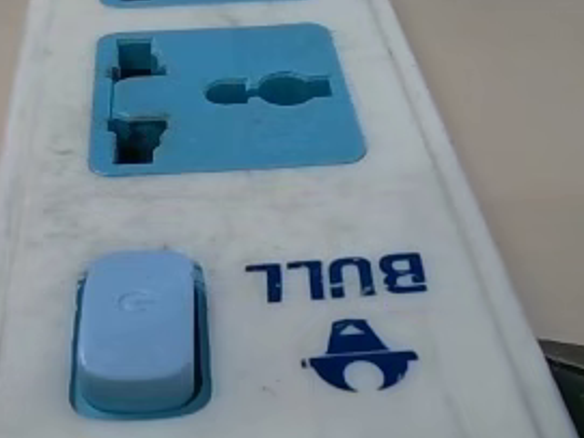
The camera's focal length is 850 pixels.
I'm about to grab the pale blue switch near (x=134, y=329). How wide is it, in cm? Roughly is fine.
1 cm

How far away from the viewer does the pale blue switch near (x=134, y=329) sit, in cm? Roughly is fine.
7 cm

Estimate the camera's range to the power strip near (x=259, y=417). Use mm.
71 mm

